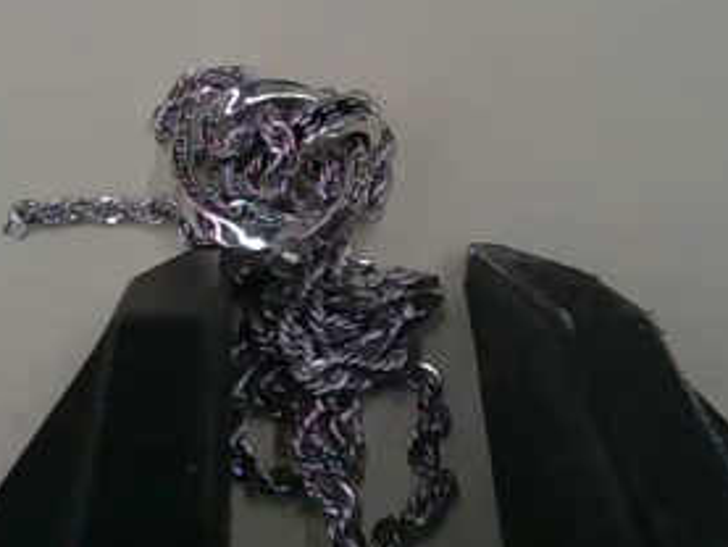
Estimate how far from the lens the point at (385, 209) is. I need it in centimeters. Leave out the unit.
11.0
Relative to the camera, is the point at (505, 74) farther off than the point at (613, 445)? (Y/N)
Y
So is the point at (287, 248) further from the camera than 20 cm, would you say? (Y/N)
N
